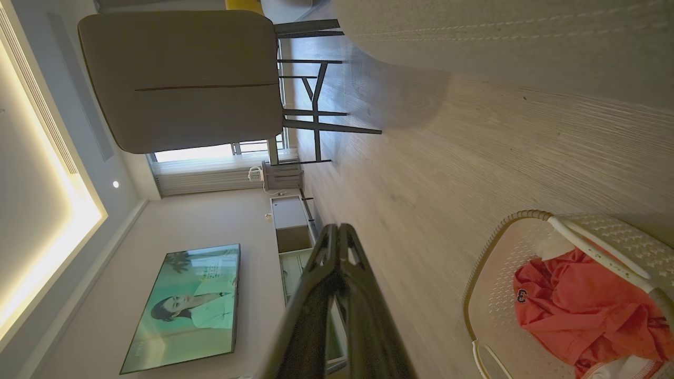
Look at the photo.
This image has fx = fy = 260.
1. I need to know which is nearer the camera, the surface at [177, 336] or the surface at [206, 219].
surface at [177, 336]
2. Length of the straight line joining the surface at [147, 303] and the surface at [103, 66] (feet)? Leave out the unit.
7.1
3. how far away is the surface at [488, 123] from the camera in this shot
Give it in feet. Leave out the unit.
1.9
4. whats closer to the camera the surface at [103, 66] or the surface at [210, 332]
surface at [103, 66]
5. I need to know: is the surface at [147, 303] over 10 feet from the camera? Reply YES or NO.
NO
